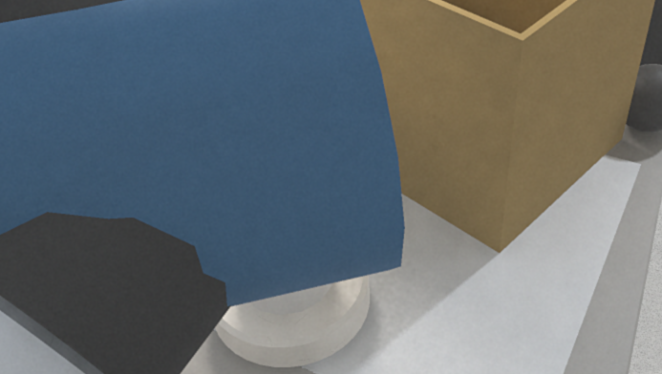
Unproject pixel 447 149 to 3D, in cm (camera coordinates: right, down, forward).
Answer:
(9.8, -3.2, 66.6)

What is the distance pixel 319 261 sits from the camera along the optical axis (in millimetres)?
229

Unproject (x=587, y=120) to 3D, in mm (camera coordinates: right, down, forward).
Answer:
(225, -58, 697)

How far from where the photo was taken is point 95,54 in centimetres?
21.0

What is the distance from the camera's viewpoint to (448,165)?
67.7cm

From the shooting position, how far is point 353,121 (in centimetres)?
21.1

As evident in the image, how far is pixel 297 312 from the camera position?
62.0 cm

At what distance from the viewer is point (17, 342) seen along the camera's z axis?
0.646 feet

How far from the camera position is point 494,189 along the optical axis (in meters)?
0.65

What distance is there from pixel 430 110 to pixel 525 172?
9.3 cm

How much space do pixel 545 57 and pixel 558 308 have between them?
0.679 feet

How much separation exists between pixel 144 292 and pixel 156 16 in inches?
2.98

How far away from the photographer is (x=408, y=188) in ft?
2.43

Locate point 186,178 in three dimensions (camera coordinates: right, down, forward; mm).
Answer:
(-37, -2, 206)

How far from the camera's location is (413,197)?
745 millimetres

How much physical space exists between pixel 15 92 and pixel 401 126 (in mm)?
511
